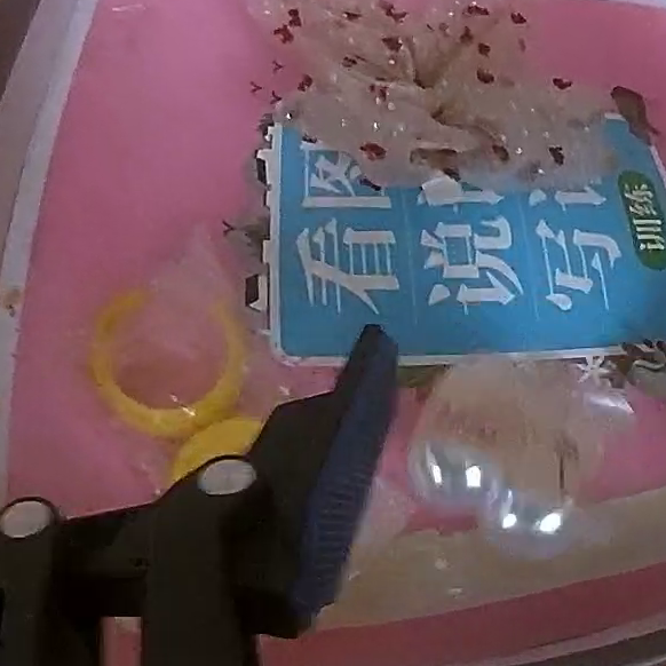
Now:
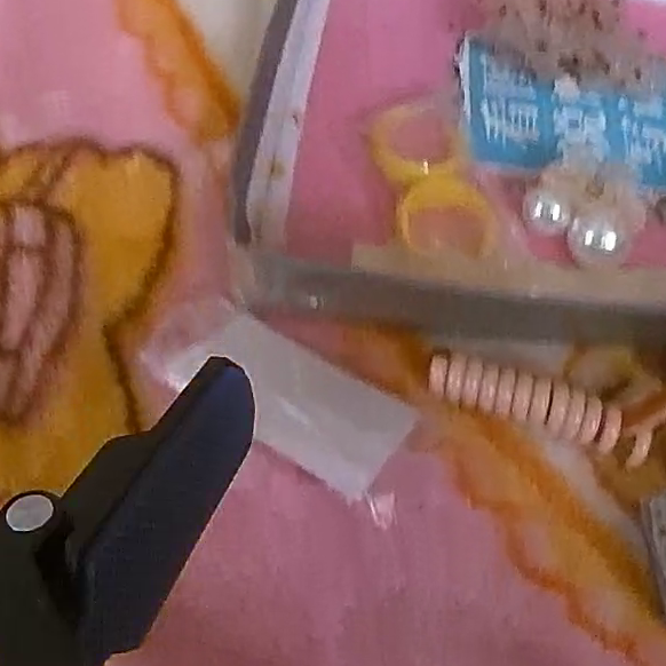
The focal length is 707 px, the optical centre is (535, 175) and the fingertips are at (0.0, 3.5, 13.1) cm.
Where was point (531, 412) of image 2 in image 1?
out of view
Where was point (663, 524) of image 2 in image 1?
out of view
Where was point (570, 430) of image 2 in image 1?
out of view
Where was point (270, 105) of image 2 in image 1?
out of view
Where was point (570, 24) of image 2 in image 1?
[441, 72]
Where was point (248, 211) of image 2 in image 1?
out of view
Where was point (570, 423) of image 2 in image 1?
out of view
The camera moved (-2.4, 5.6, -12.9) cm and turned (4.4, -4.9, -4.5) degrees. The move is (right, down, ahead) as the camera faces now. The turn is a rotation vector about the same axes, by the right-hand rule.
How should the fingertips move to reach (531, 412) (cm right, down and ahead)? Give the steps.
Match in image 1: out of view, so can't triangulate
Estimated depth ~ 21.6 cm
Right of the camera ~ -0.1 cm
Down from the camera ~ 7.5 cm
From the fingertips = (right, down, depth) - fingertips = (-0.1, 7.5, 21.6) - (0.0, 3.5, 13.1) = (-0.1, 4.0, 8.5) cm
Between the fingers? no
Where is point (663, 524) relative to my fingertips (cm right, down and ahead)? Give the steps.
Match in image 1: out of view, so can't triangulate
Estimated depth ~ 19.3 cm
Right of the camera ~ 3.9 cm
Down from the camera ~ 10.6 cm
From the fingertips = (right, down, depth) - fingertips = (3.9, 10.6, 19.3) - (0.0, 3.5, 13.1) = (3.9, 7.1, 6.2) cm
Between the fingers? no
